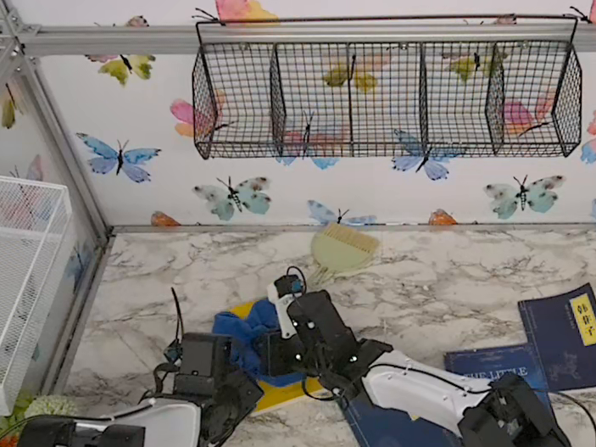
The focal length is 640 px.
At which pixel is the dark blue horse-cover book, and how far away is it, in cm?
(566, 332), 106.9 cm
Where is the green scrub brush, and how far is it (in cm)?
(337, 249), 120.3 cm
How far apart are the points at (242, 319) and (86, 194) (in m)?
0.401
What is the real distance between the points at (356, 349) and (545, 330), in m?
0.374
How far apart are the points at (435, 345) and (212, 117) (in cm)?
52.2
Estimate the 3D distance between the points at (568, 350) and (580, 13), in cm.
51.9
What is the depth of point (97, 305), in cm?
113.3
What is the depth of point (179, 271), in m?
1.173
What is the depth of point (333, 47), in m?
0.944
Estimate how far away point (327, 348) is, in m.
0.854
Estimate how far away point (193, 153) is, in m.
0.929
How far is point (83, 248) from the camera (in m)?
1.231
